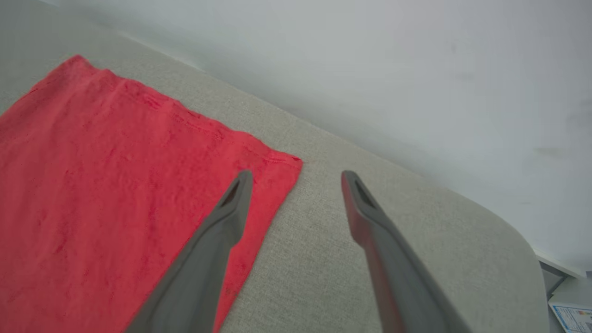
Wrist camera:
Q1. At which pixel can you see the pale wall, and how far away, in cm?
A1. (370,69), 38.6 centimeters

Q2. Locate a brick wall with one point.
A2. This image doesn't seem to have a brick wall in it.

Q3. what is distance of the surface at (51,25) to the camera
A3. 33.5 centimeters

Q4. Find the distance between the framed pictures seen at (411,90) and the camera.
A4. I don't see any framed pictures in this image.

